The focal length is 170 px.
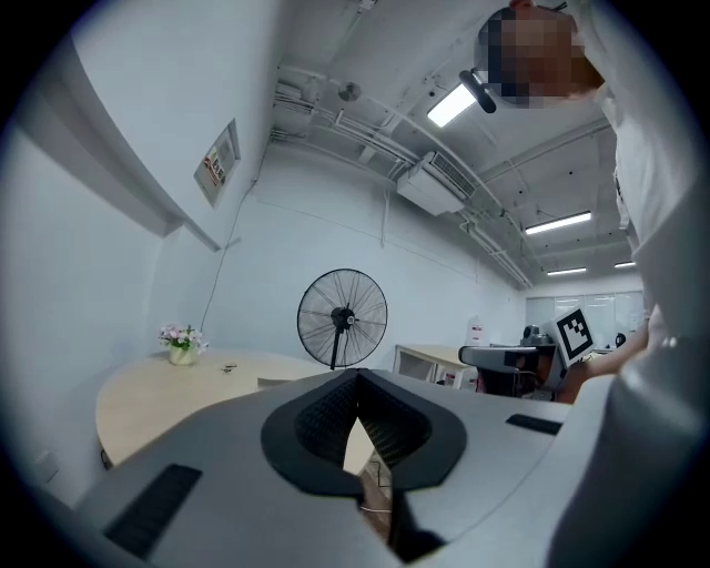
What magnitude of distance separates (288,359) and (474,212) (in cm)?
340.5

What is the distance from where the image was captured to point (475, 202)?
254.1cm

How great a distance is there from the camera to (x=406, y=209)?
249.1cm

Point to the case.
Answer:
(280, 383)

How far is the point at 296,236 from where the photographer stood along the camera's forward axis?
1.816m

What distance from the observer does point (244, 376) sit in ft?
2.009

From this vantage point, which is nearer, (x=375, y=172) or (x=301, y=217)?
(x=301, y=217)

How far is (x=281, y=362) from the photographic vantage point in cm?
92.3

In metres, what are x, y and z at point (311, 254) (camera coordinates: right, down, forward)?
(-0.506, -0.329, 1.871)

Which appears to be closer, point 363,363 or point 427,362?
point 363,363

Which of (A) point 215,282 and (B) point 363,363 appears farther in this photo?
(B) point 363,363

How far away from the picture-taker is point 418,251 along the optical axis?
252.5 centimetres

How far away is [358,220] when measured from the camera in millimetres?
2146

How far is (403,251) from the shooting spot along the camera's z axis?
2.399m

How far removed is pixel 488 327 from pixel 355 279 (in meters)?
3.904

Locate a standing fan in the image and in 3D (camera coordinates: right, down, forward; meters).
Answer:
(342, 315), at (-0.105, 0.264, 1.339)

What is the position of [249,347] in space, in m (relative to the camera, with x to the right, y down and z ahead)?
(-1.111, 0.679, 1.520)

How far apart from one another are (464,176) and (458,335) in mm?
2695

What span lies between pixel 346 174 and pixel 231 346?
256.4 cm
